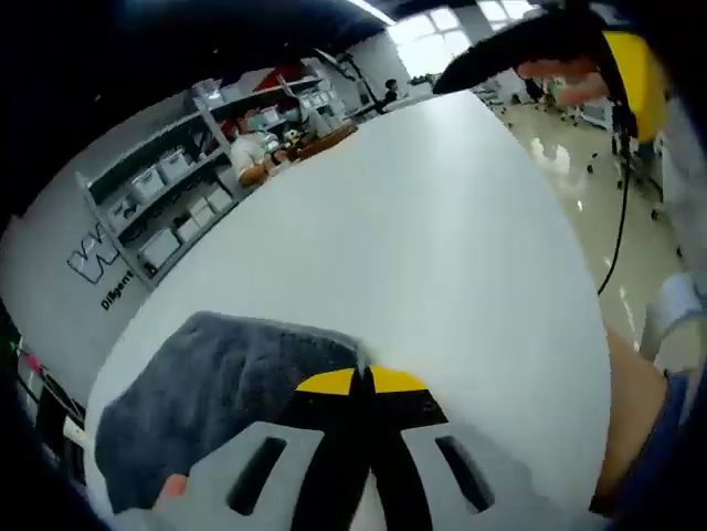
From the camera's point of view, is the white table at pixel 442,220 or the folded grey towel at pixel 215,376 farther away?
the white table
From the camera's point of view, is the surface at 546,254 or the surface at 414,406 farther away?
the surface at 546,254
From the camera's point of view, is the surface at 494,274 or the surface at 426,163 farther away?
the surface at 426,163
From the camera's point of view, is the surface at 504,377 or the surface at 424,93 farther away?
the surface at 424,93
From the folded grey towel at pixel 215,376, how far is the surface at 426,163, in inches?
I'd say 14.6 in.
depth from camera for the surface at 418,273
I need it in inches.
That's 6.5 in.
